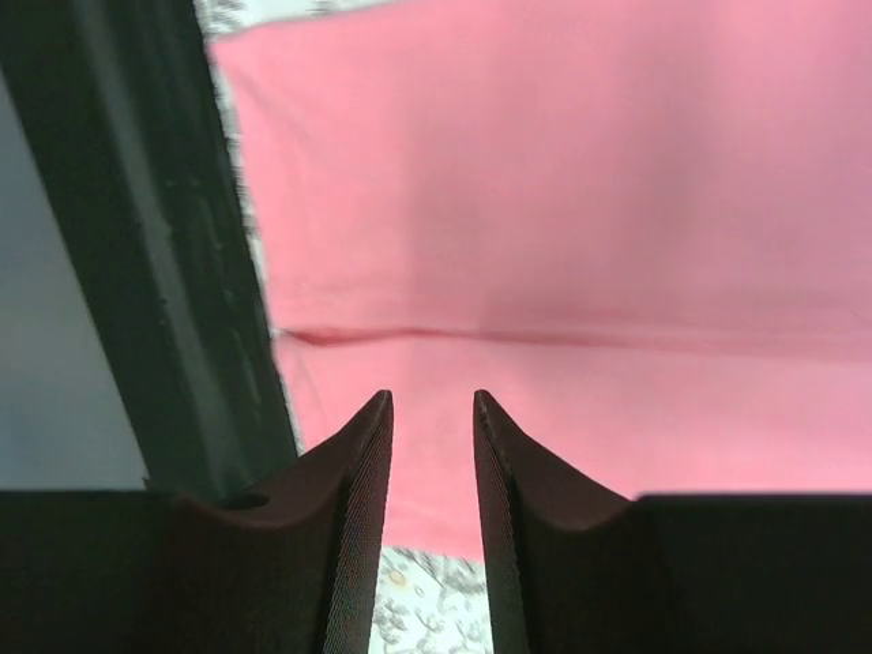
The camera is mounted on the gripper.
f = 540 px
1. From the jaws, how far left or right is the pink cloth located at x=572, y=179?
right: 4.3 centimetres
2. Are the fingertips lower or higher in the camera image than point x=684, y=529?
higher
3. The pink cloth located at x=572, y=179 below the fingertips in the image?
no
